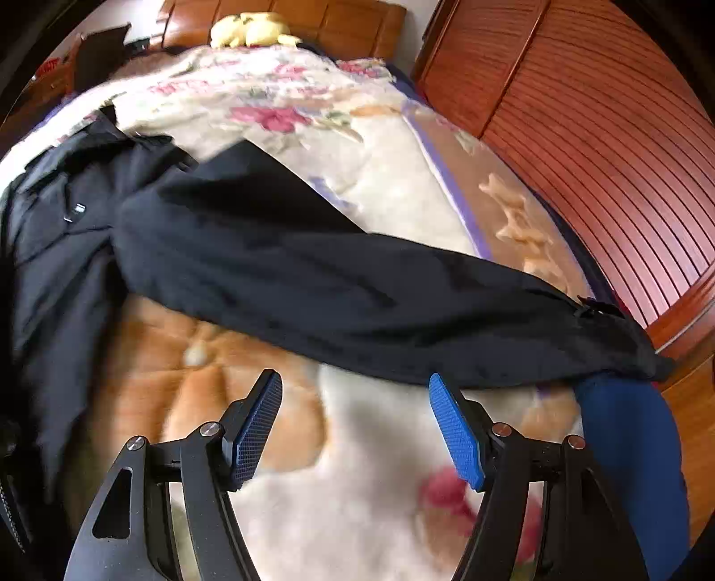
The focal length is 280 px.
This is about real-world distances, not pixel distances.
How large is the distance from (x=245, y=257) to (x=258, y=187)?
0.06m

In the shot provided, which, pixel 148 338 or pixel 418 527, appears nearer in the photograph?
pixel 418 527

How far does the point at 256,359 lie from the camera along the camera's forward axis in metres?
0.16

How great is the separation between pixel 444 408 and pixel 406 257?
0.12 m

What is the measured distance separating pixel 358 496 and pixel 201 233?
0.600ft

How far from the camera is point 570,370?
0.509ft

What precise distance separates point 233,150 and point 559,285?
0.32 metres

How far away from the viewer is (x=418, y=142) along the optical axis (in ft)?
0.99

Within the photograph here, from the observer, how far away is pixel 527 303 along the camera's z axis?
0.599ft

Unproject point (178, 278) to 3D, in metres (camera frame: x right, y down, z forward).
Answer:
(-0.120, -0.018, 0.161)

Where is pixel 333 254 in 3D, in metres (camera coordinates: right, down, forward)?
(-0.014, -0.033, 0.178)

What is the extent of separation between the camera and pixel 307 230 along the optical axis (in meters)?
0.19

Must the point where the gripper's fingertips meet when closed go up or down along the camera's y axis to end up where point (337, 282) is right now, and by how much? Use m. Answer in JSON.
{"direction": "up", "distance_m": 0.050}

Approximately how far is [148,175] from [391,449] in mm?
320

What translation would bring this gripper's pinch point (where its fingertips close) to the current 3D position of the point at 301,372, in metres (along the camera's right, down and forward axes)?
(-0.033, 0.004, 0.032)

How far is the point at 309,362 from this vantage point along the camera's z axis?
164mm

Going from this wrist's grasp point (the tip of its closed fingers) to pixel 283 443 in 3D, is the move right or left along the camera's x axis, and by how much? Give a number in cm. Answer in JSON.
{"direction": "left", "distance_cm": 4.0}

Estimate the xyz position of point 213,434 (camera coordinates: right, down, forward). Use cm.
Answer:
(-4.0, 3.7, 6.6)

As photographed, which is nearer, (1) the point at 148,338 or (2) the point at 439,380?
(2) the point at 439,380

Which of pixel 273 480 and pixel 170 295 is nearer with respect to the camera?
pixel 273 480

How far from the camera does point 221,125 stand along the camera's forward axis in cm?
29.8

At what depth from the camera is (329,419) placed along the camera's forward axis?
143 millimetres

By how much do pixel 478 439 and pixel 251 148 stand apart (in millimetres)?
246

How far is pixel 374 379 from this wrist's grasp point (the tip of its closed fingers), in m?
0.03

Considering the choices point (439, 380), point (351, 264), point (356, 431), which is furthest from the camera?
point (351, 264)

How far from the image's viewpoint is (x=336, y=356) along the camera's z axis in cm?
16.3

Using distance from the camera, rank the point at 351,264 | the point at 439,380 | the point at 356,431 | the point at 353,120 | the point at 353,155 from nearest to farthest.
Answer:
1. the point at 439,380
2. the point at 356,431
3. the point at 351,264
4. the point at 353,155
5. the point at 353,120
